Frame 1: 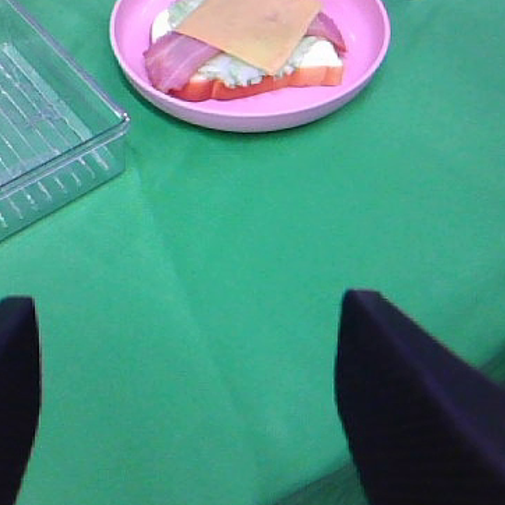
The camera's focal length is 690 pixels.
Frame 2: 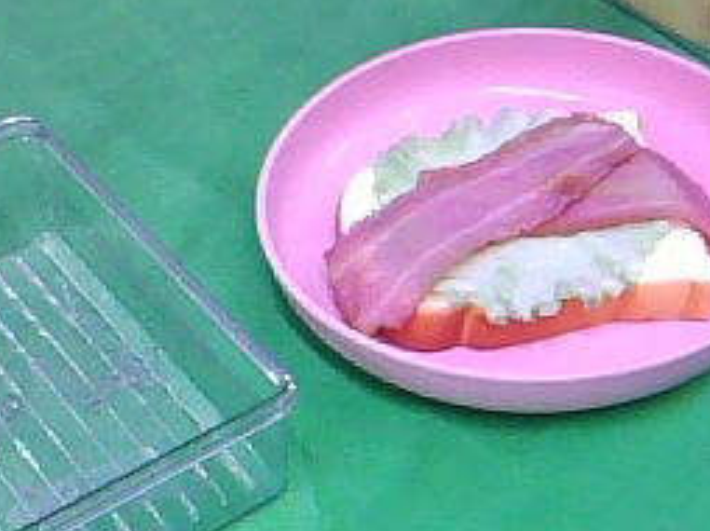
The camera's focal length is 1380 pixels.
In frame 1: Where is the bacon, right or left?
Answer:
left
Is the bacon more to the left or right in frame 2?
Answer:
right
